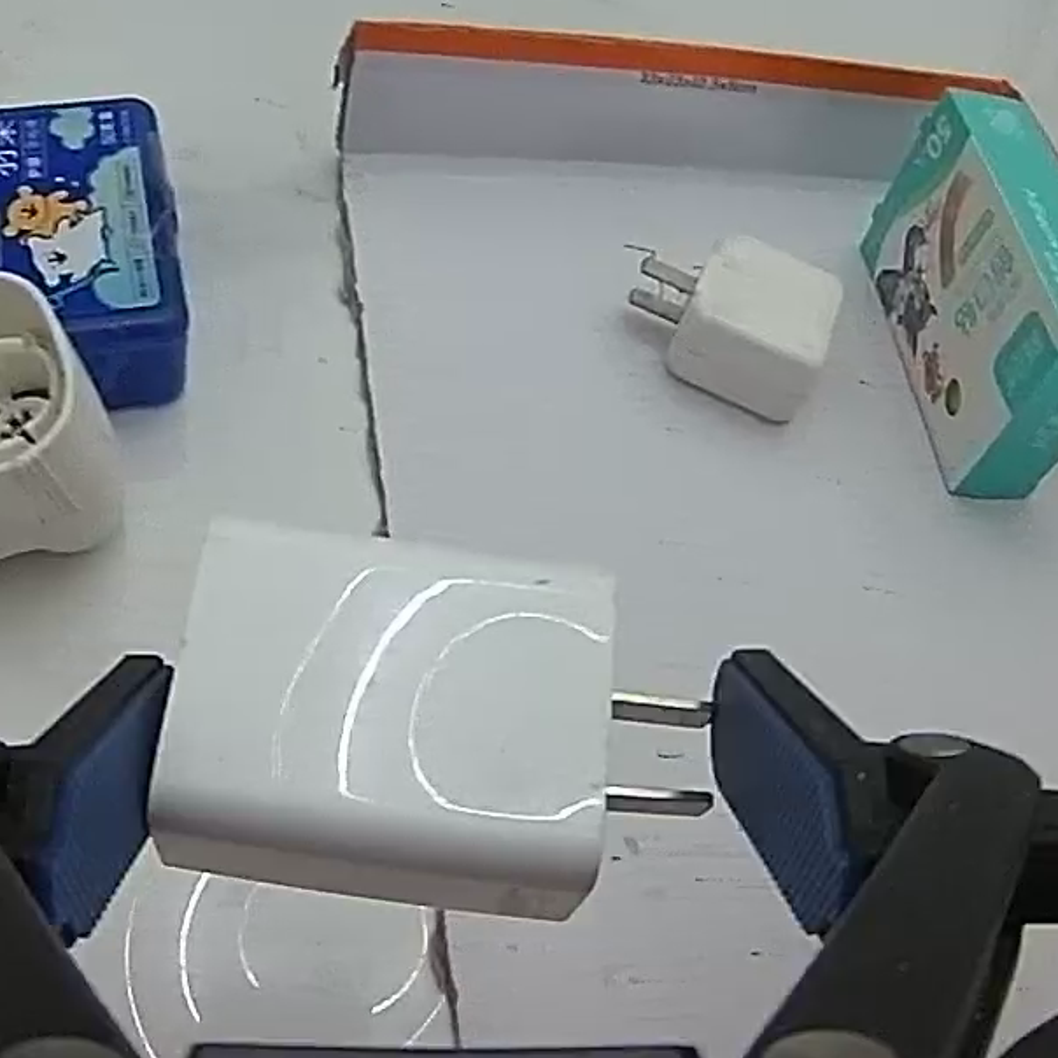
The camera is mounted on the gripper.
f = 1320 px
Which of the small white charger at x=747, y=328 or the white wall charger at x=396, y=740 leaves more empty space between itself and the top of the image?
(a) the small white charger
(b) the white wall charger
b

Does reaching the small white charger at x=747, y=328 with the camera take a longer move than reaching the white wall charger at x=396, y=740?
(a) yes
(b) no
a

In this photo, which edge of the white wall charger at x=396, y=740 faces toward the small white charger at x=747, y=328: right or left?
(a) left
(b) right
b

